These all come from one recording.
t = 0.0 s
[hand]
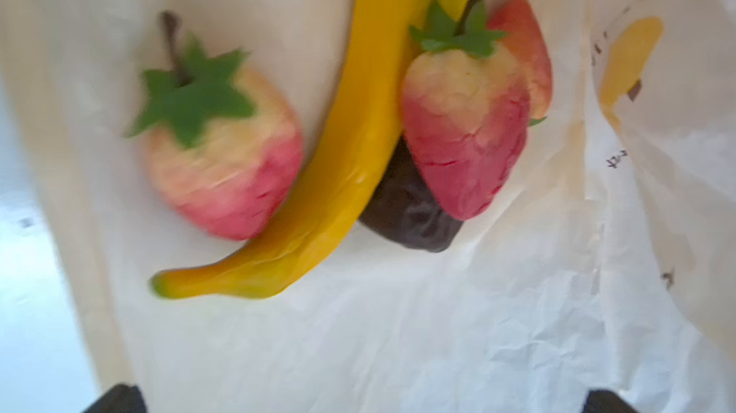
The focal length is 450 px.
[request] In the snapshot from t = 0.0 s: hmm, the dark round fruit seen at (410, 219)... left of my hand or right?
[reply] right
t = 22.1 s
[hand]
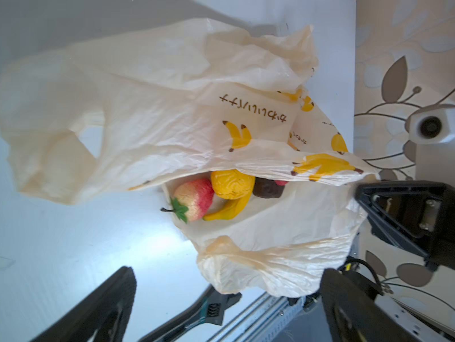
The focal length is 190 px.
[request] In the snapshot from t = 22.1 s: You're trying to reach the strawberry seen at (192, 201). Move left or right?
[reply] left
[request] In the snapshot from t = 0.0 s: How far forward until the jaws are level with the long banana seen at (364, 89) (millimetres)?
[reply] about 123mm
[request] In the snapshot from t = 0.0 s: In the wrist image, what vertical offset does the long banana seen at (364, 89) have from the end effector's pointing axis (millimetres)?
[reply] 26mm up
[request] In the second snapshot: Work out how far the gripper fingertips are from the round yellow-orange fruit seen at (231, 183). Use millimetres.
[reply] about 181mm
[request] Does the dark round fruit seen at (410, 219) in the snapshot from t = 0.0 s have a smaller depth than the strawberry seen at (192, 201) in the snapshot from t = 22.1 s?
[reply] yes
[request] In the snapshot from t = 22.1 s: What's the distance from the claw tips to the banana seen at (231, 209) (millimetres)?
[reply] about 222mm
